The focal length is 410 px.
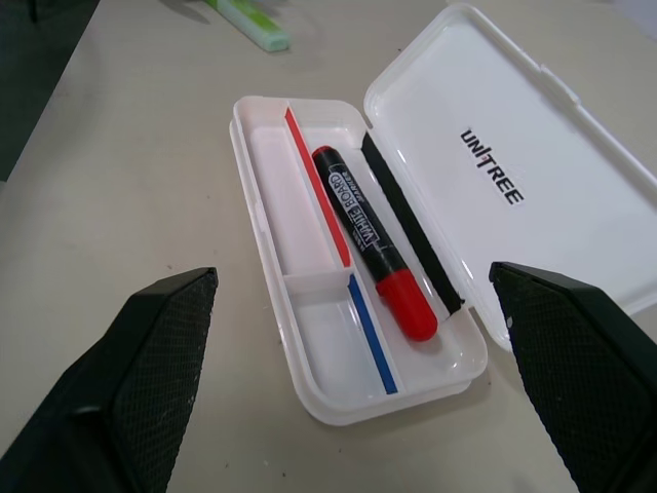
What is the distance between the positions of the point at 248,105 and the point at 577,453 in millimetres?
238

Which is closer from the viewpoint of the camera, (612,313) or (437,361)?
(612,313)

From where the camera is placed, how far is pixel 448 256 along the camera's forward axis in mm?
205

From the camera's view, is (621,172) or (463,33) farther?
(463,33)

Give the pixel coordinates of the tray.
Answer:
(308, 340)

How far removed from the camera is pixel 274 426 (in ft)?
0.509

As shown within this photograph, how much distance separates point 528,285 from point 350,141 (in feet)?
0.686

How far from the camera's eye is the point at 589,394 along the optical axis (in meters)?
0.066

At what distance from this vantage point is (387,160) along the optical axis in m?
0.244

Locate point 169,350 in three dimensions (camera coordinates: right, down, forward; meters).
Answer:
(-0.027, 0.019, 0.072)

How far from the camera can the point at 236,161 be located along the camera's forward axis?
0.760ft

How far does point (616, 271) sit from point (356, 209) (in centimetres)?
11.9

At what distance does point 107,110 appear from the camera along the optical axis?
9.61 inches

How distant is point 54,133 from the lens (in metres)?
0.224

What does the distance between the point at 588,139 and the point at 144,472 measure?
0.656 feet

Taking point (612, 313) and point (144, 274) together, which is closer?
point (612, 313)

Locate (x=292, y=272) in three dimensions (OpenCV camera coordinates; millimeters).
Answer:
(-16, 13, 206)

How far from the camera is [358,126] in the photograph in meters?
0.273
